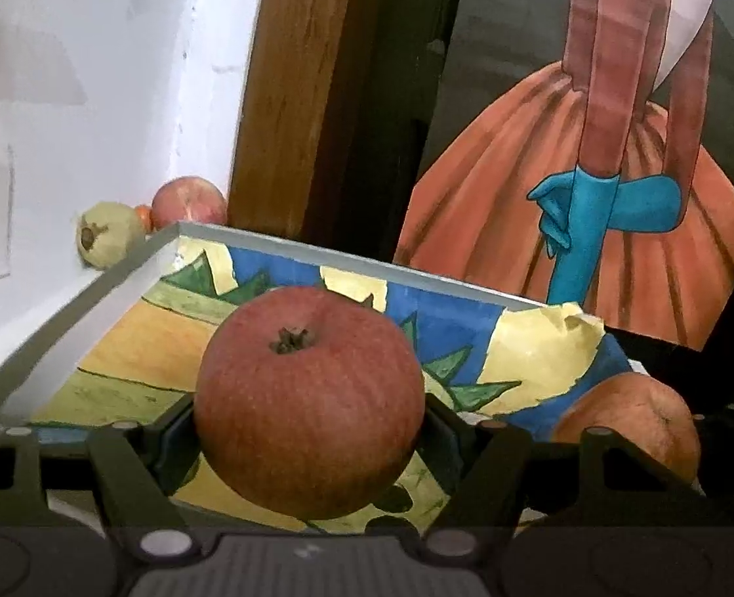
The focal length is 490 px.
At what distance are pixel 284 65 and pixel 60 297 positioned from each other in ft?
0.903

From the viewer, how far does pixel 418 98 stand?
60.5cm

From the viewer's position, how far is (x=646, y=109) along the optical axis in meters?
0.573

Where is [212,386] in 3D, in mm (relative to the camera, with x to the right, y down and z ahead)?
(-38, 22, 115)

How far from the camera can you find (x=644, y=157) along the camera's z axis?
23.76 inches

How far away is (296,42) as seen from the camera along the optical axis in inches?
15.25

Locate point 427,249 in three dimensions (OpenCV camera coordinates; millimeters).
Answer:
(88, -70, 702)

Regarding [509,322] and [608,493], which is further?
[509,322]

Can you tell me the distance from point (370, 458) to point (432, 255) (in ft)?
2.006

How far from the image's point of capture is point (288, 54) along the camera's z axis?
1.288ft

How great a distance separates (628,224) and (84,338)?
700 millimetres

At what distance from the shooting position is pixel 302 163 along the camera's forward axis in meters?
0.439

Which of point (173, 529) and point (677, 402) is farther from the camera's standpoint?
point (677, 402)

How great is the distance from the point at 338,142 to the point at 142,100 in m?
0.231

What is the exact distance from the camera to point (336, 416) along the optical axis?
10.8 cm

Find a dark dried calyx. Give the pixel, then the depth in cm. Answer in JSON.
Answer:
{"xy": [290, 340], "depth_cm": 12.3}

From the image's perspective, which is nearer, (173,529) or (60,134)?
(173,529)

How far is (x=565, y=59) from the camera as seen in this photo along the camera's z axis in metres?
0.559
